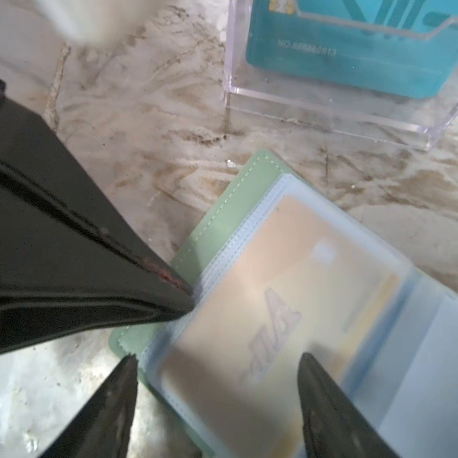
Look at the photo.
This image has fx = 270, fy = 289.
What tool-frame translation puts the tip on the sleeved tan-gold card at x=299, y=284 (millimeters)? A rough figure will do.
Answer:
34 right, 17 up, 22 forward
